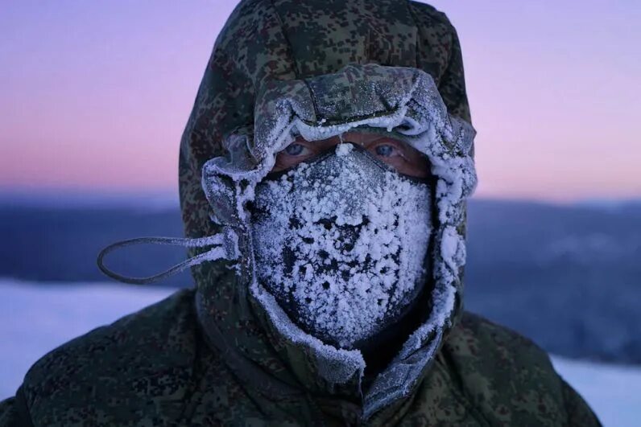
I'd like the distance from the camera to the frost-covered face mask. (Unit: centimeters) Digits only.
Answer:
63.1
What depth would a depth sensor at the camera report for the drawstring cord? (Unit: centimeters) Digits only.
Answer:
64.5
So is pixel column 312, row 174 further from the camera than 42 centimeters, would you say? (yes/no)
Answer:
yes
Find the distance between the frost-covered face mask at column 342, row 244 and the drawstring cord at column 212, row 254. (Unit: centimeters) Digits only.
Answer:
9.3
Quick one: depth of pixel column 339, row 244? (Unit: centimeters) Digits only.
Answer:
63.1
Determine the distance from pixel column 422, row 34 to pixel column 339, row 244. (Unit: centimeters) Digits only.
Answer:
17.7
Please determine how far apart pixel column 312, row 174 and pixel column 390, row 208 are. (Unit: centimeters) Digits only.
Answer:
6.0
